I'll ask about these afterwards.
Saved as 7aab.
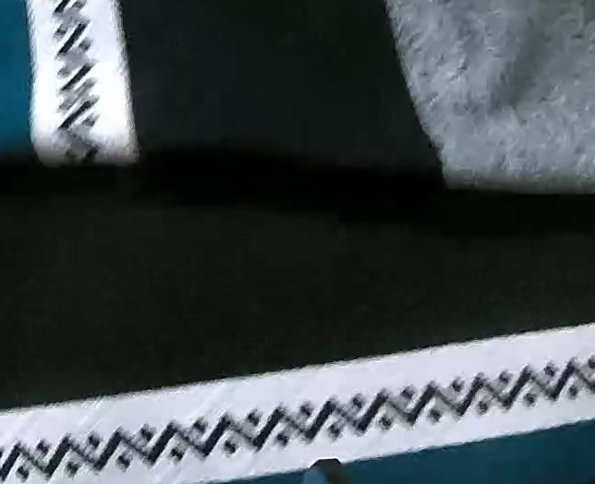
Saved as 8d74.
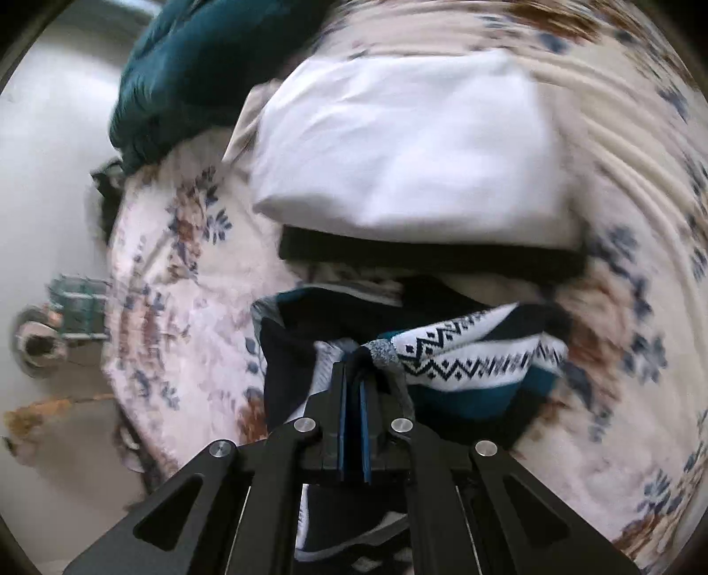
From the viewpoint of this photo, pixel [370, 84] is 195 mm away.
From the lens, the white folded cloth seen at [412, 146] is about 188 mm away.
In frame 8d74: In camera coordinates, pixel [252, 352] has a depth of 385 mm.
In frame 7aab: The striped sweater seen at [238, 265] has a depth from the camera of 118 mm.
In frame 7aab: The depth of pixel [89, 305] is 113 mm.
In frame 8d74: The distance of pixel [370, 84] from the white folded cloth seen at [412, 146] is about 86 mm.
